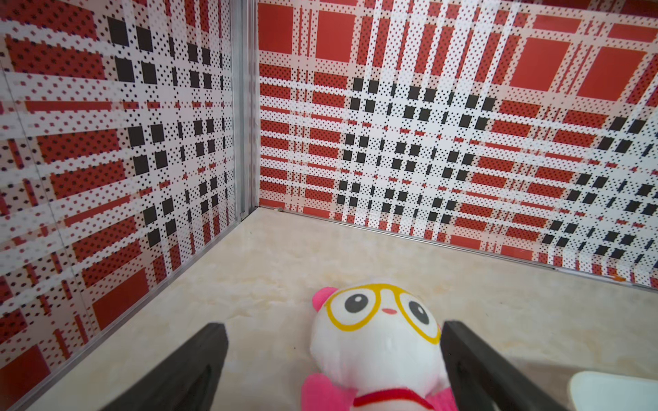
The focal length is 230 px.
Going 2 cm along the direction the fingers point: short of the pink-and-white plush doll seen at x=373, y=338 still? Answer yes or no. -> Yes
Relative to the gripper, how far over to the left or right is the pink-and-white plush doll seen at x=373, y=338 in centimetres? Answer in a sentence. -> The lateral shift required before the jaws line up with the pink-and-white plush doll seen at x=373, y=338 is 3.2 cm right.
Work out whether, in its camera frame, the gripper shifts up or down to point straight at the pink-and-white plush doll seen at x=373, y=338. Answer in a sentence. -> In the gripper's camera frame, the direction toward the pink-and-white plush doll seen at x=373, y=338 is down.
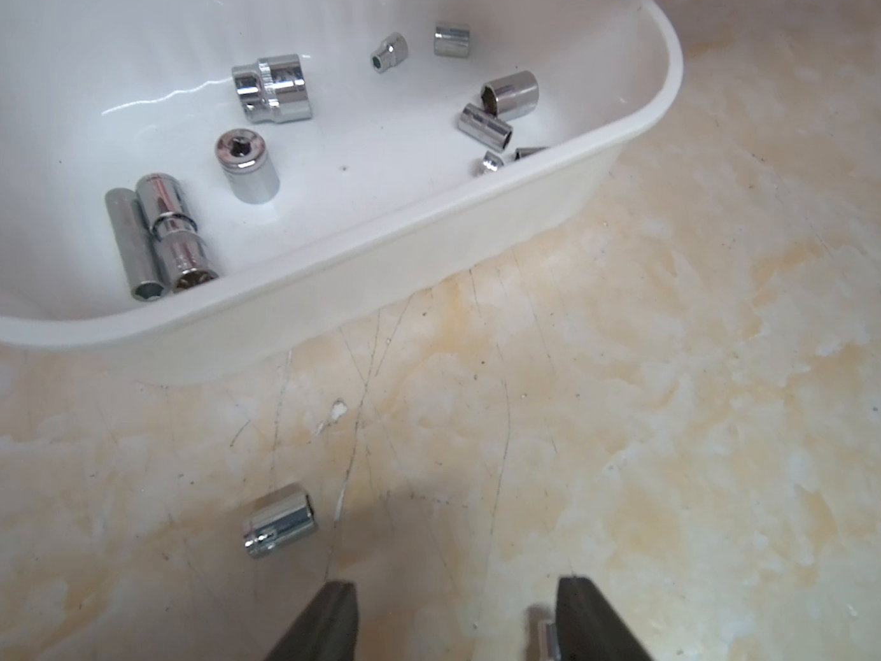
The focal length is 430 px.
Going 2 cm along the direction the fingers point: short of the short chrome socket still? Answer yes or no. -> Yes
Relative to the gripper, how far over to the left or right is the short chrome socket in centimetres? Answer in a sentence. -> The lateral shift required before the jaws line up with the short chrome socket is 5.6 cm left.
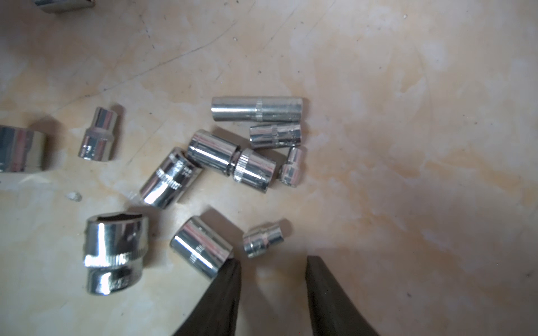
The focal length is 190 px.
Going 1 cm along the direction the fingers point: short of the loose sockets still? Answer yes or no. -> Yes
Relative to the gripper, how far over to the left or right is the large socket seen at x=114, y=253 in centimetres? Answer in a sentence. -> The lateral shift required before the jaws line up with the large socket seen at x=114, y=253 is 6.9 cm left.
